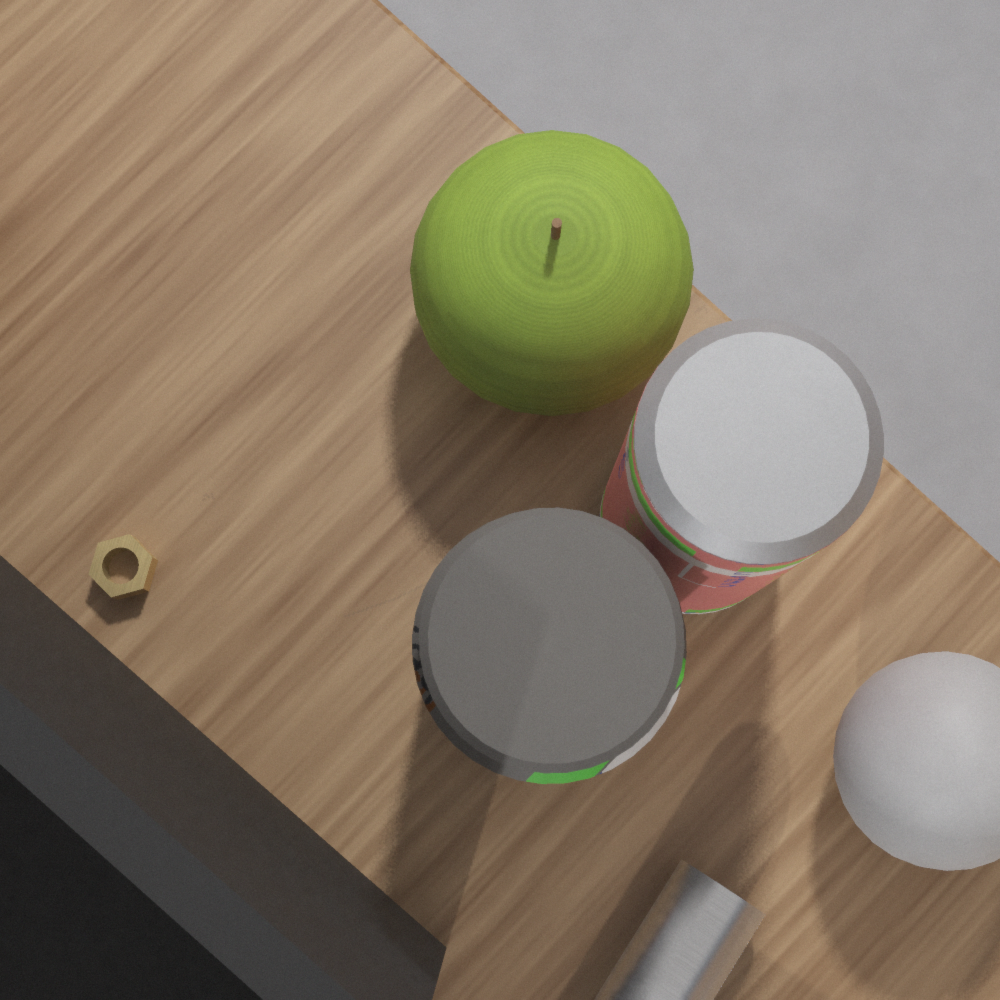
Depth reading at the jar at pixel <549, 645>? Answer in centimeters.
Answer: 35.5 centimeters or so.
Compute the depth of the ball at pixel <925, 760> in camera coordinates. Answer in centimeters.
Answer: The depth is 42.2 centimeters.
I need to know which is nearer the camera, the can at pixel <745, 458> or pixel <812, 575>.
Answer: That would be the can at pixel <745, 458>.
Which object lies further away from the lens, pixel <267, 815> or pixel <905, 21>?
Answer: Pixel <905, 21>.
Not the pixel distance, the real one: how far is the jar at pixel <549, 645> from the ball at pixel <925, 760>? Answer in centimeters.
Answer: About 12.2 centimeters, straight-line.
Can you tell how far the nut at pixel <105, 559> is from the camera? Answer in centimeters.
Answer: Around 47.9 centimeters.
